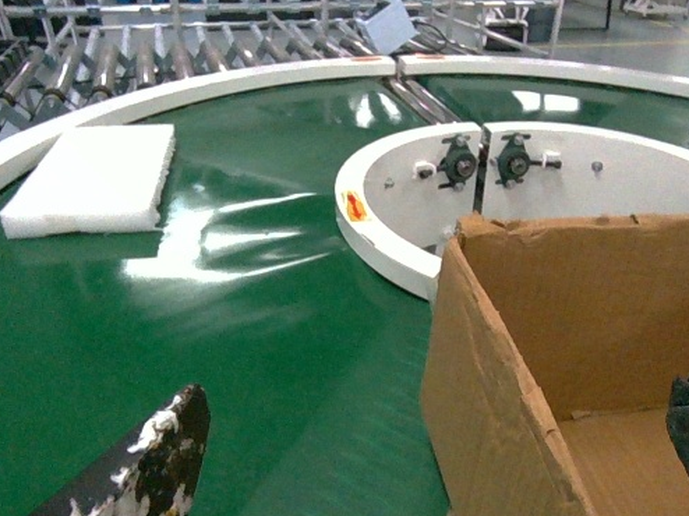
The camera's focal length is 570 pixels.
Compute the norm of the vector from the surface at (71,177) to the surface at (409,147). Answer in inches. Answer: 20.3in
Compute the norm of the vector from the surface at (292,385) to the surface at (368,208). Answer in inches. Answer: 11.5in
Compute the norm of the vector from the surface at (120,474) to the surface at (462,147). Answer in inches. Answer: 38.8in
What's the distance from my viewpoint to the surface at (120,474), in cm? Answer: 7.7cm
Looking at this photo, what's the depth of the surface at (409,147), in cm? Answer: 96.4cm
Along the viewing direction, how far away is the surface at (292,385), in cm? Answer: 52.6cm
